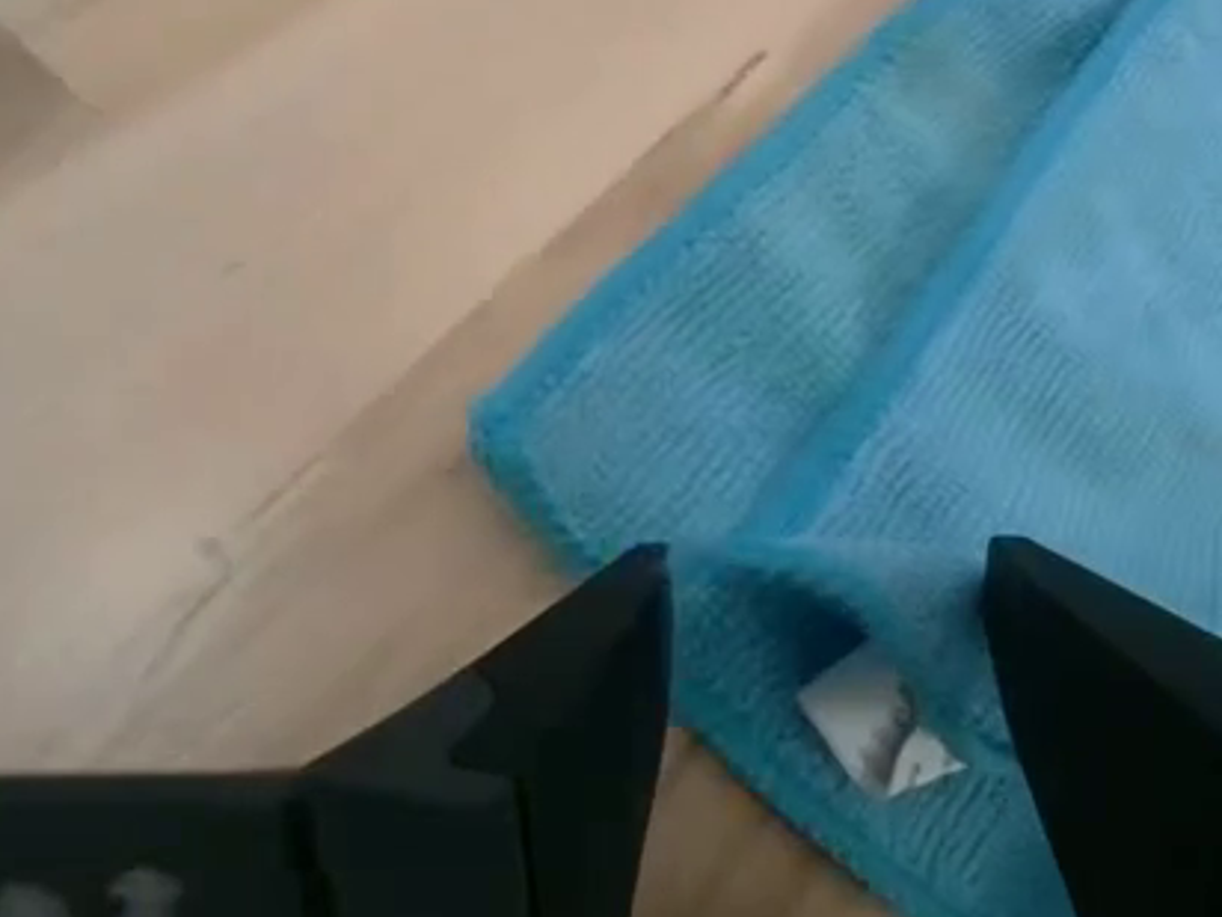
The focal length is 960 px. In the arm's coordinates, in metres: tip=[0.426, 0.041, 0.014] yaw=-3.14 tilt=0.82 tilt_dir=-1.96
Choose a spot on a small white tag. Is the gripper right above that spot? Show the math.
Small white tag: pixel (861, 719)
Where the gripper would land: (794, 598)
Offset right in the image ≈ 0.010 m
Offset up in the image ≈ -0.013 m
Image right, in the arm's axes = (cos(yaw), sin(yaw)) = (cos(-3.14), sin(-3.14)) = (-1.000, -0.002)
Image up, in the arm's axes = (-sin(yaw), cos(yaw)) = (0.002, -1.000)
Move = offset right * image right + offset up * image up = 0.010 * (-1.000, -0.002) + (-0.013) * (0.002, -1.000) = (-0.010, 0.013) m
Target = tip + move = (0.426, 0.041) + (-0.010, 0.013) = (0.416, 0.054) m
Distance to move = sqrt((-0.010)^2 + 0.013^2) = 0.016 m
Lined up (within 0.02 m)? 0.016 < 0.02, so yes
